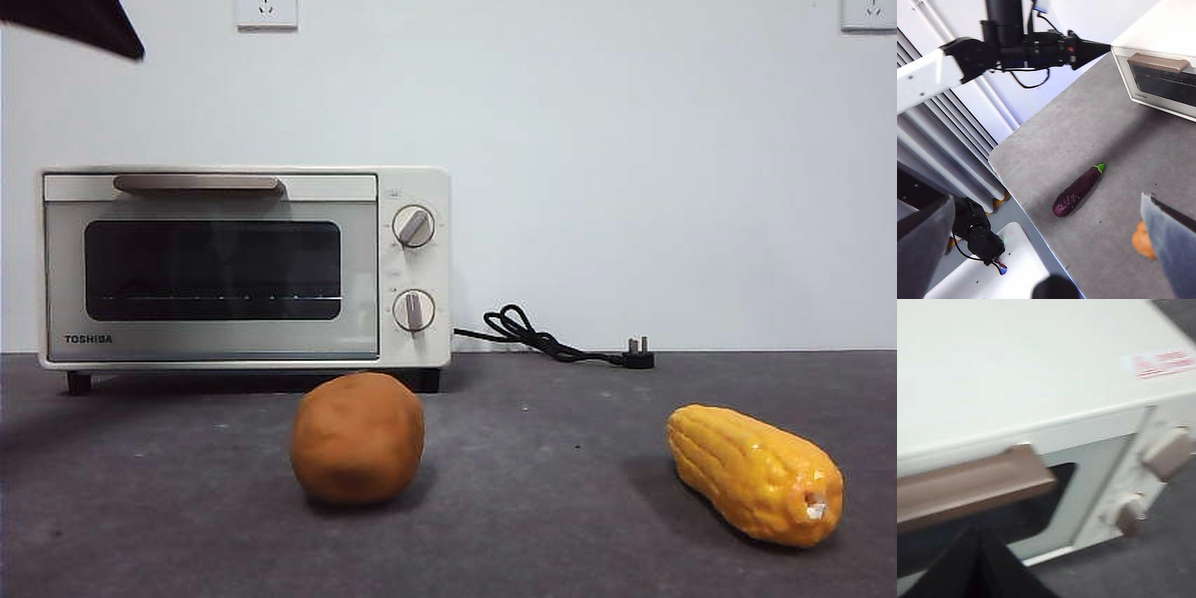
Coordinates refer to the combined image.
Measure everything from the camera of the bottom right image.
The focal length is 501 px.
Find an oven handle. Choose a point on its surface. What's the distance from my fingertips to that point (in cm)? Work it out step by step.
Where the fingertips would meet: at (982, 563), depth: about 12.3 cm
Oven handle: at (908, 503), depth: about 22.7 cm
Ahead = object depth - fingertip depth = 22.7 - 12.3 = 10.4 cm
Right of the fingertips: about -3.2 cm
Down from the fingertips: about -0.2 cm
Distance = sqrt(ahead^2 + right^2 + down^2) = sqrt(10.4^2 + (-3.2)^2 + (-0.2)^2) = 10.9 cm
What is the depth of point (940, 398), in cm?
25.8
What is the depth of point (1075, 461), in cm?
30.9
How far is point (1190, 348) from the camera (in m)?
0.327
